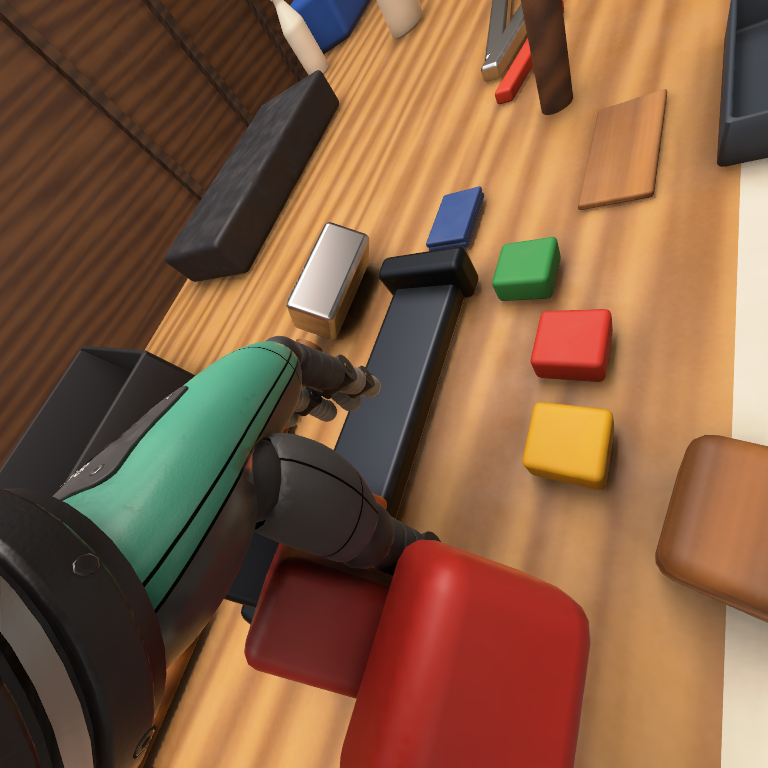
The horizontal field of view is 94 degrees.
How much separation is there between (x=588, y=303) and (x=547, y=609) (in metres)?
0.28

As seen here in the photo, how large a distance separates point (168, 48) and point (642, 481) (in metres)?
2.45

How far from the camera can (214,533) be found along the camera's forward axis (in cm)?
7.3

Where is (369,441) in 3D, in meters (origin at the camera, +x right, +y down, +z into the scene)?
(-0.013, 0.052, 0.327)

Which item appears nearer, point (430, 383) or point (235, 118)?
point (430, 383)

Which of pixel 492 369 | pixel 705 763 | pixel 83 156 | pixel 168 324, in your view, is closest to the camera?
pixel 705 763

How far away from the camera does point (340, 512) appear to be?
0.334ft

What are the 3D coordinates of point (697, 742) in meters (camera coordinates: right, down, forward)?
(0.154, 0.176, 0.176)

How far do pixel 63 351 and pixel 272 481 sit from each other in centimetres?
187.7

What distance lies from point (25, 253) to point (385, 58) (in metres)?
1.47

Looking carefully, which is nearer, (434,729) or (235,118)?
(434,729)

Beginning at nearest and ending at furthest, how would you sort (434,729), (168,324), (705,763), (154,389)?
(434,729) → (705,763) → (154,389) → (168,324)

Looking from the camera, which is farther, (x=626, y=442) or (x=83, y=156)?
(x=83, y=156)

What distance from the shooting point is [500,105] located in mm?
502

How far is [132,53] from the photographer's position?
1.56 m

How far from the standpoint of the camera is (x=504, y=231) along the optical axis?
0.39 meters

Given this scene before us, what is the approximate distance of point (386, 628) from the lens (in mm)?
101

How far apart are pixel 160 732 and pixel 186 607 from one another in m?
0.43

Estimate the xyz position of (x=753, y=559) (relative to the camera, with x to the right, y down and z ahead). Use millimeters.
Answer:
(150, 71, 146)

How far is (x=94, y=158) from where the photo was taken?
4.877 ft

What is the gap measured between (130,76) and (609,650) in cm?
235.8

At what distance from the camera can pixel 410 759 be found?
3.01 inches

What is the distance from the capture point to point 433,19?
77.3cm
